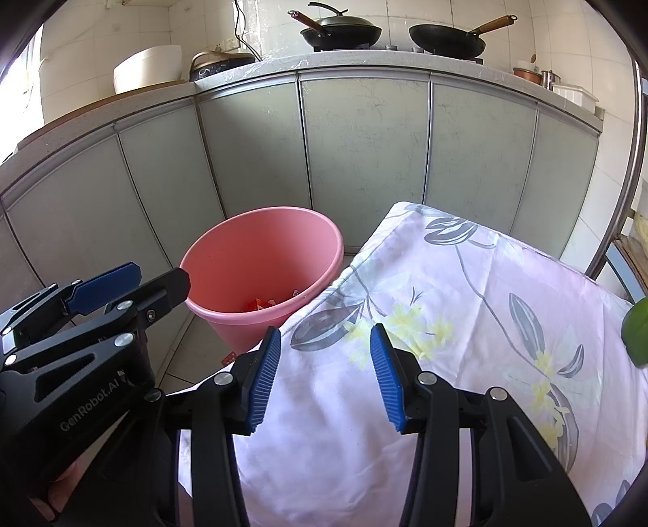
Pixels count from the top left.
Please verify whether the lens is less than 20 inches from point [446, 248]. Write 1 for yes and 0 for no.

1

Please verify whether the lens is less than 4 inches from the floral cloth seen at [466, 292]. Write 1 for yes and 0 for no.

0

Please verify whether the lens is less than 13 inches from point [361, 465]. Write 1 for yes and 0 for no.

1

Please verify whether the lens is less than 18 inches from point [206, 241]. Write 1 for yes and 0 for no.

1

